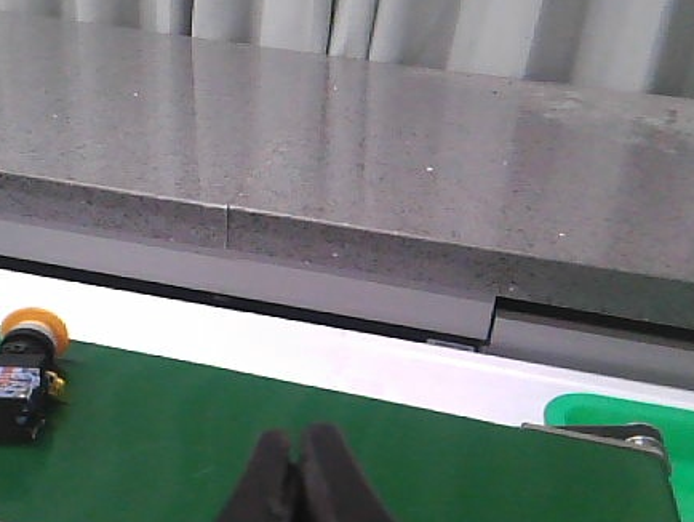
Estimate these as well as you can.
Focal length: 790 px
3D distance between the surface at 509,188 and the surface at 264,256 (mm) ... 246
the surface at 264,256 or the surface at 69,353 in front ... surface at 69,353
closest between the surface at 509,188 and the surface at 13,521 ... surface at 13,521
